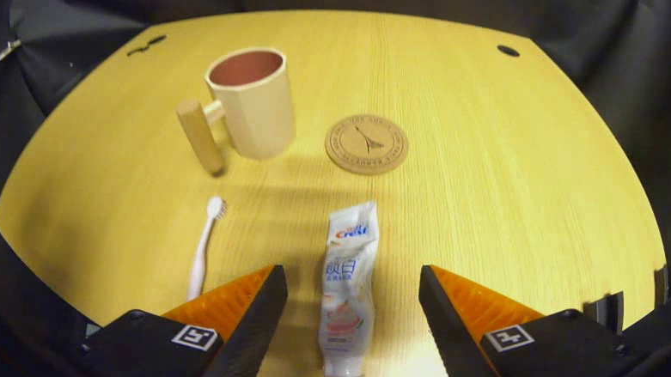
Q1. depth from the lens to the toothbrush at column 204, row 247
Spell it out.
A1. twenty centimetres

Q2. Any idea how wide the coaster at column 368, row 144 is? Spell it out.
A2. nine centimetres

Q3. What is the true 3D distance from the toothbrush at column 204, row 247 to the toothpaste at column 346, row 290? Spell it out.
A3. thirteen centimetres

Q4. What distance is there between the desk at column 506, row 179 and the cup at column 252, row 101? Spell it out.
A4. twenty-seven centimetres

